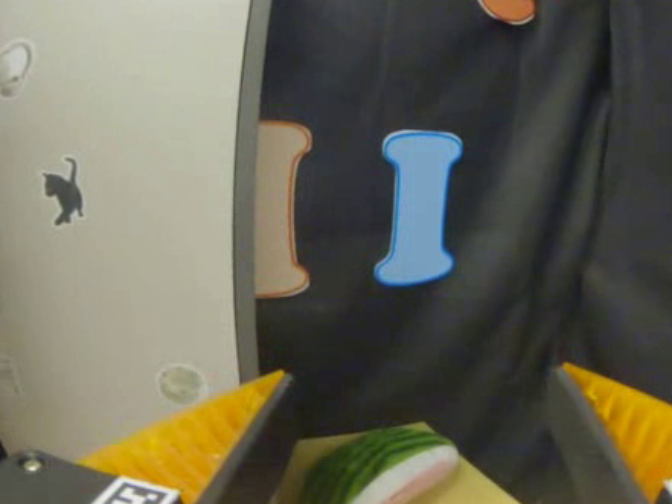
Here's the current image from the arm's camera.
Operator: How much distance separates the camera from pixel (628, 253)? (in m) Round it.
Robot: 0.87 meters.
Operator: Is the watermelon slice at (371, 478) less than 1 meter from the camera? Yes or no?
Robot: Yes.
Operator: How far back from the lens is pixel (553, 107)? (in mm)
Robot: 848 millimeters.
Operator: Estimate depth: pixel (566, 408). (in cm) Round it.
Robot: 13 centimeters.
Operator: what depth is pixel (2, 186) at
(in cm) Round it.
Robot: 32 centimeters.
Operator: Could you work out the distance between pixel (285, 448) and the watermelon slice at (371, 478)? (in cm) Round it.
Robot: 60 centimeters.
